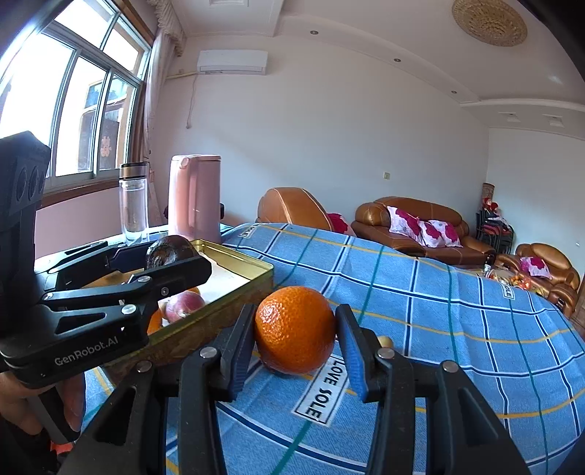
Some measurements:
Please tell me whether the orange at (295, 320) or the pink kettle is farther from the camera.
the pink kettle
6 centimeters wide hole, the orange at (295, 320) pass or not
Write 1 for yes and 0 for no.
1
